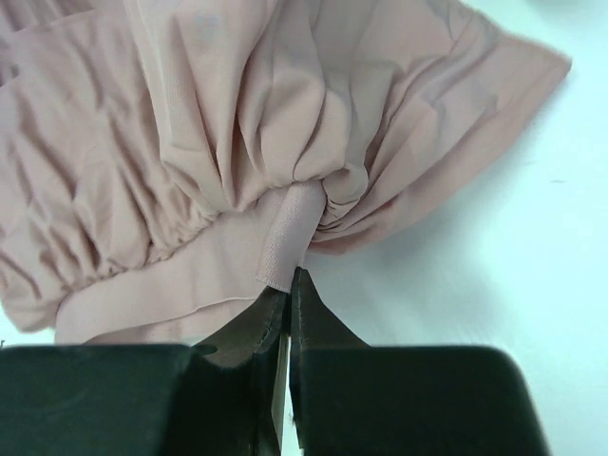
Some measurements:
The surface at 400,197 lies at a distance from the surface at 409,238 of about 1.5 inches.
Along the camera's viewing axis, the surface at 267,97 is 5.3 inches out.
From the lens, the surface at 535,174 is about 8.2 inches away.
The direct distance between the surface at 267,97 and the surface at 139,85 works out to 5.1 inches.
